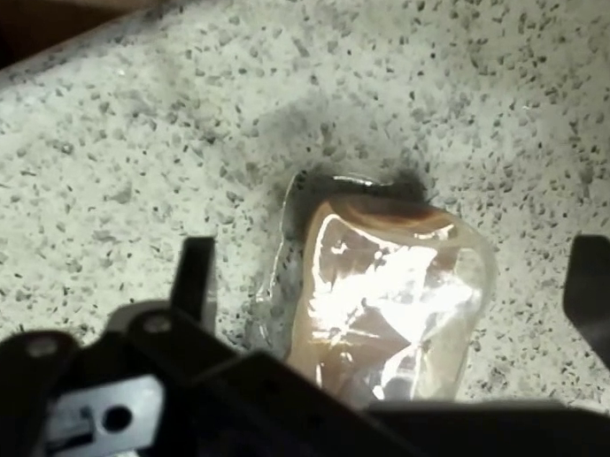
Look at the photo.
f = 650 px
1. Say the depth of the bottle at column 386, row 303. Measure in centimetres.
22.1 cm.
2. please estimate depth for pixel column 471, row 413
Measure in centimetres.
9.8 cm.
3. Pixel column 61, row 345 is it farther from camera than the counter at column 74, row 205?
No.
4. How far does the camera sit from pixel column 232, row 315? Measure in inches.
10.4 in.
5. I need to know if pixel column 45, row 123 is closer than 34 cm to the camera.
Yes.
